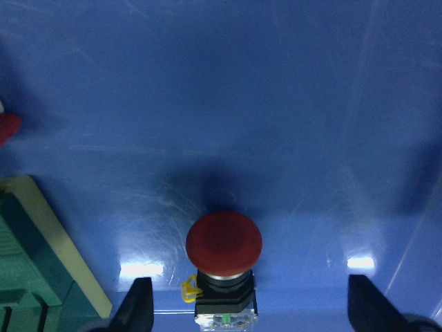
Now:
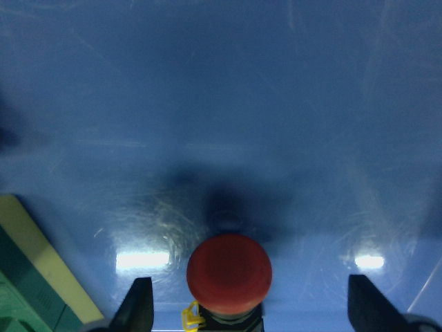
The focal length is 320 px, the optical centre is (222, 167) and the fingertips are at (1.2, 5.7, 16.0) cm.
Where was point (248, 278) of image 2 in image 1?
[241, 246]
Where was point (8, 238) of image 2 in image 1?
[25, 213]
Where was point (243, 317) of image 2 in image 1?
[236, 284]
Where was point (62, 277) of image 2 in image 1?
[70, 255]
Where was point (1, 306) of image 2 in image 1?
[17, 276]
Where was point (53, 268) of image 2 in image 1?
[63, 245]
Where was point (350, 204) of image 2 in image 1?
[333, 187]
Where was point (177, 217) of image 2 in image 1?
[177, 196]
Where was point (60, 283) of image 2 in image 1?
[69, 259]
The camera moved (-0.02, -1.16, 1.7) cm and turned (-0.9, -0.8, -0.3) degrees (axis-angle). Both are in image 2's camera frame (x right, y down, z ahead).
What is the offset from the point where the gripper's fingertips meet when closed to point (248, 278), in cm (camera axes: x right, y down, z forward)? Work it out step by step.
Same point in image 1: (241, 246)
Lens distortion: small
With the camera's turn undone = (241, 246) rotated by (0.9, 0.8, 0.3) degrees = (245, 241)
Shift in y = 241 - 278 = -37 px
Pixels from centre = 241 - 167 = 74 px
Depth = (focal length * move down - pixels from centre * move ahead) / shift = (320 * (-1.16) - 74 * 1.7) / (-37) = (-371.2 - 125.8) / (-37) = -497 / (-37) = 13.4 cm
Right of the camera = (x - centre x) * depth / focal length = (248 - 222) * 13.4 / 320 = 1.1 cm
Down from the camera = (y - centre y) * depth / focal length = (278 - 167) * 13.4 / 320 = 4.6 cm
Offset = (right, down, depth) - fingertips = (1.1, 4.6, 13.4) - (1.2, 5.7, 16.0) = (-0.1, -1.1, -2.6) cm
Between the fingers? maybe
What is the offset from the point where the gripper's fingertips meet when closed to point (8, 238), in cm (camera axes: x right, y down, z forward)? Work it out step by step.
Same point in image 1: (25, 213)
Lens distortion: small
With the camera's turn undone = (25, 213) rotated by (0.9, 0.8, 0.3) degrees = (31, 207)
Shift in y = 207 - 238 = -31 px
Pixels from centre = 207 - 167 = 40 px
Depth = (focal length * move down - pixels from centre * move ahead) / shift = (320 * (-1.16) - 40 * 1.7) / (-31) = (-371.2 - 68) / (-31) = -439.2 / (-31) = 14.2 cm
Right of the camera = (x - centre x) * depth / focal length = (8 - 222) * 14.2 / 320 = -9.5 cm
Down from the camera = (y - centre y) * depth / focal length = (238 - 167) * 14.2 / 320 = 3.2 cm
Offset = (right, down, depth) - fingertips = (-9.5, 3.2, 14.2) - (1.2, 5.7, 16.0) = (-10.7, -2.5, -1.8) cm
Between the fingers? no
